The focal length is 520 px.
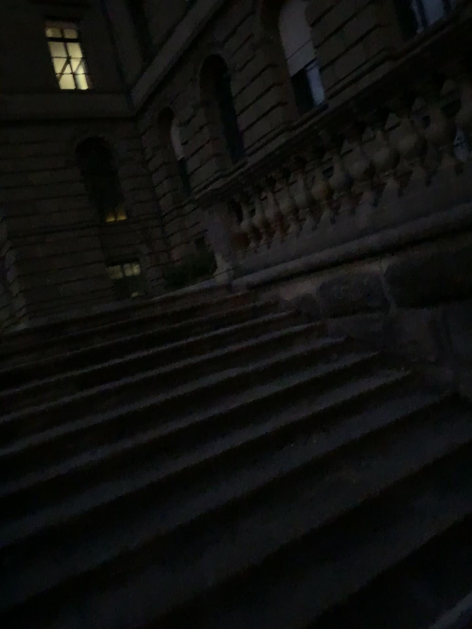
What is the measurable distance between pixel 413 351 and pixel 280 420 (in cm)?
124

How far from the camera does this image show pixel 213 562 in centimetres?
236

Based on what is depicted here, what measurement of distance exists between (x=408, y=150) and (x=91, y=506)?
3.22 meters

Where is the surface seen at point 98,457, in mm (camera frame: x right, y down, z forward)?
(-813, 891, 3105)

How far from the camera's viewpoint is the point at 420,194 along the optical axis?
3.81 meters

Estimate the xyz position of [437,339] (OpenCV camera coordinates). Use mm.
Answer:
(1459, 226, 3748)

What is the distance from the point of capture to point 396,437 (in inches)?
130

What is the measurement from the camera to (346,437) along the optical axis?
3.29m

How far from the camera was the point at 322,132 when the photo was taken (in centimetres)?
449

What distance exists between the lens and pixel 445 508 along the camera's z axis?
2.62 metres

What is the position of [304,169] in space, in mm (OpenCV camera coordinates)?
(669, -1319, 4973)

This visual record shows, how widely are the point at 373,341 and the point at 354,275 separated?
1.87 feet

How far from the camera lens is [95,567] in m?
2.34

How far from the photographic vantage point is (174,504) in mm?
2754

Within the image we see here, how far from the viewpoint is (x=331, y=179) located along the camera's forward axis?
463cm
